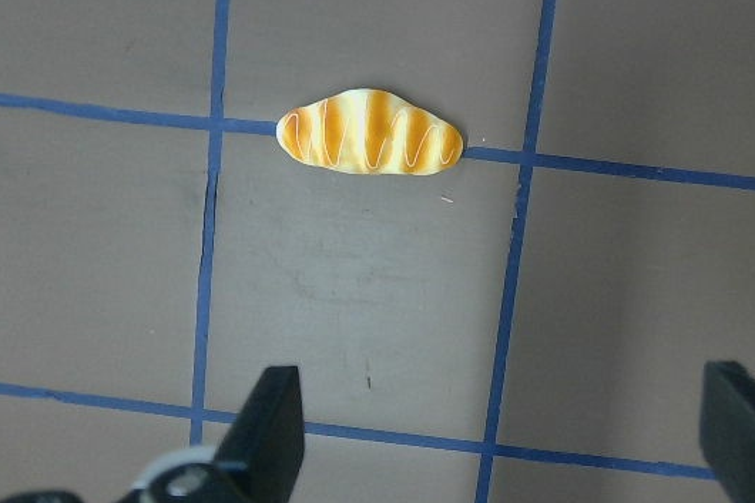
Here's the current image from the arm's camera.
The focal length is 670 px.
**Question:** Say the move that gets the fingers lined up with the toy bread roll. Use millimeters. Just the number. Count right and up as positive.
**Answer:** -81, +37

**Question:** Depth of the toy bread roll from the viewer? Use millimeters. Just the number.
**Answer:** 463

